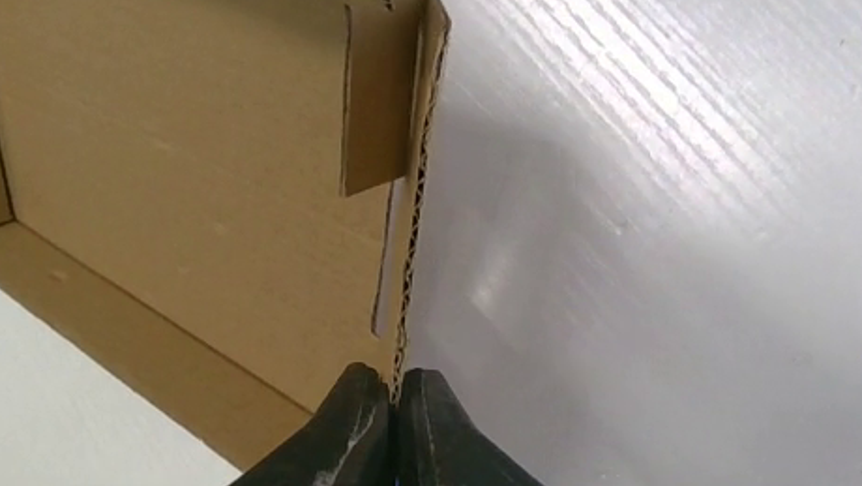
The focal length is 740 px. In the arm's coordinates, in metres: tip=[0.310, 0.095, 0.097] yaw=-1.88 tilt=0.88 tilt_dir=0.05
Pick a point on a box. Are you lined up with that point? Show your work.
Box: at (167, 87)
Where the gripper would land if lowered straight down: (506, 333)
Gap right in the picture ≈ -0.084 m
Gap up in the picture ≈ 0.071 m
Picture right, in the arm's axes = (cos(yaw), sin(yaw)) = (cos(-1.88), sin(-1.88)) = (-0.304, -0.953)
Picture up, in the arm's axes = (-sin(yaw), cos(yaw)) = (0.953, -0.304)
Move = gap right × picture right + gap up × picture up = -0.084 × (-0.304, -0.953) + 0.071 × (0.953, -0.304) = (0.093, 0.058) m
New position = tip + move = (0.310, 0.095) + (0.093, 0.058) = (0.403, 0.153) m
Length of the move = √(0.093² + 0.058²) = 0.110 m
Lined up (within 0.02 m)? 0.110 ≥ 0.02, so no
